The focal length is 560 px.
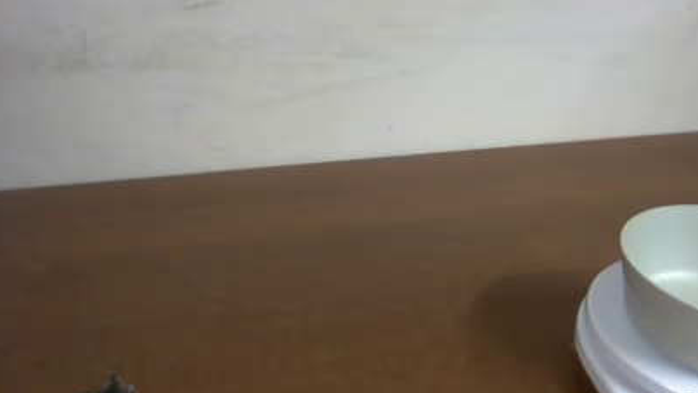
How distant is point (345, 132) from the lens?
62.5cm

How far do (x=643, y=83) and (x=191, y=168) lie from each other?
52.6cm

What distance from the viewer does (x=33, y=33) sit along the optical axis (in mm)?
552

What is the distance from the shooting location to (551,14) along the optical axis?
1.955 feet

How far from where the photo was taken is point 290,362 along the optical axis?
35.4 centimetres

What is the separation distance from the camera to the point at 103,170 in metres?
0.612

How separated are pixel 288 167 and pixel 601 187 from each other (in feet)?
1.090

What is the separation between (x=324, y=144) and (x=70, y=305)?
0.302m

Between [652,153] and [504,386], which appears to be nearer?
[504,386]

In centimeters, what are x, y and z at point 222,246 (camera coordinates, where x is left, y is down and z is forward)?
(10.5, 4.3, 48.5)

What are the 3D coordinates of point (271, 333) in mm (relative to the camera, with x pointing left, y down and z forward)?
(51, 92, 381)

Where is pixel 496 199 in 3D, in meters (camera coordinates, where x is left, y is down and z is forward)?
(-0.143, 0.003, 0.535)

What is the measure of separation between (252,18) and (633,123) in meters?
0.457

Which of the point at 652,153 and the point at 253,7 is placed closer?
the point at 253,7

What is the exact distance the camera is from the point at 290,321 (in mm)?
391

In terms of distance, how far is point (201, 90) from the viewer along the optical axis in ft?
1.935

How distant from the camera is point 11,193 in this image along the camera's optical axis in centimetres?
59.9

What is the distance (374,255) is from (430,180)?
0.151m

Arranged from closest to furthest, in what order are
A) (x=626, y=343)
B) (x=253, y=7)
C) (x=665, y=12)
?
(x=626, y=343) < (x=253, y=7) < (x=665, y=12)

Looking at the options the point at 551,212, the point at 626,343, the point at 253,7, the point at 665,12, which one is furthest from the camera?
the point at 665,12

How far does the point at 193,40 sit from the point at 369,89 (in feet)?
0.591

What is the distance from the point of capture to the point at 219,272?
45.0cm
